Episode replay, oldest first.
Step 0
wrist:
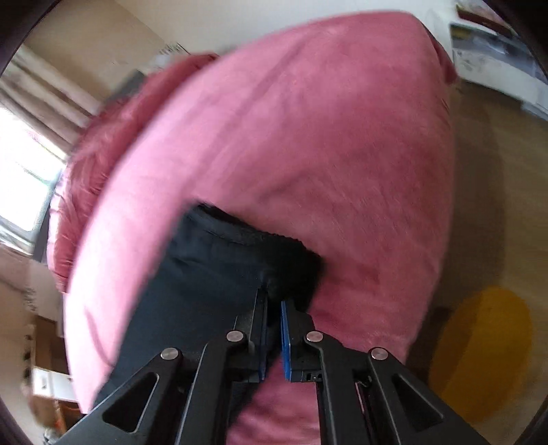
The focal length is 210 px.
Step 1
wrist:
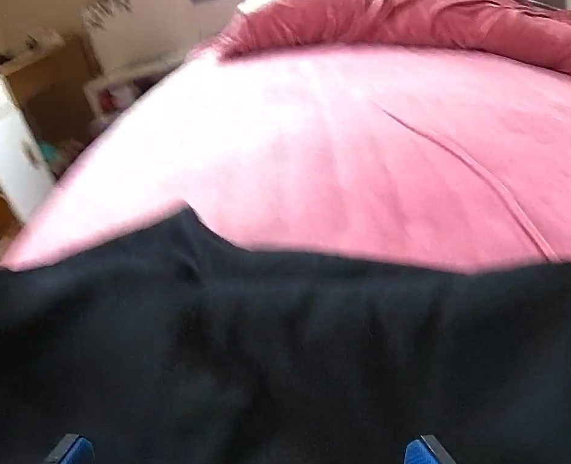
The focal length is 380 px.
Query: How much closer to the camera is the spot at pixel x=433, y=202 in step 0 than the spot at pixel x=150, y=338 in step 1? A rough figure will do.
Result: 8cm.
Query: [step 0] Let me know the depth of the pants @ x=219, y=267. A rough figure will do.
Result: About 15cm.
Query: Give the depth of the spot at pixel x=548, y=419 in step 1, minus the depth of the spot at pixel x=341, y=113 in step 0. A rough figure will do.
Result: -4cm.
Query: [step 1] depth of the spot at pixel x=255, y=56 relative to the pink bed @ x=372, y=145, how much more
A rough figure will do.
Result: About 58cm.
